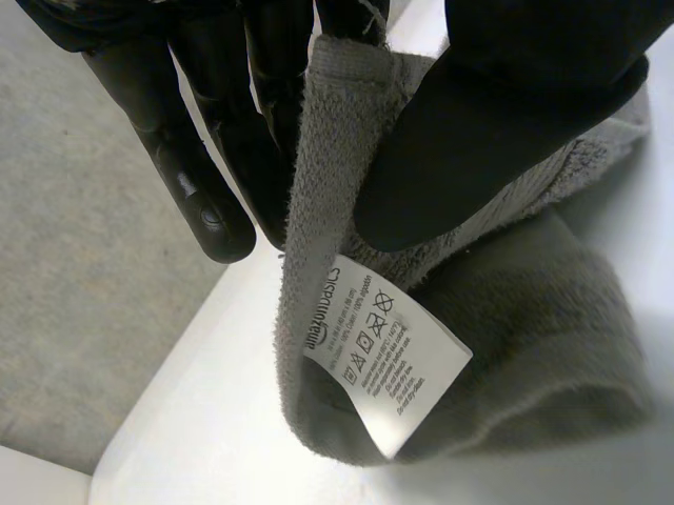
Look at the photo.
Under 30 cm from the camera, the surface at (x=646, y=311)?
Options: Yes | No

Yes

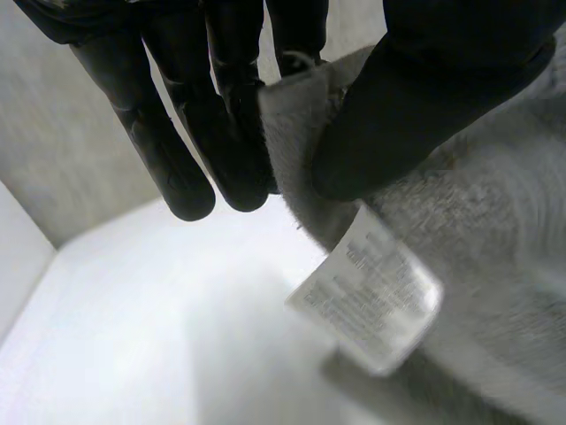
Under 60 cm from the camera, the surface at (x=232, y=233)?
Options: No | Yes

Yes

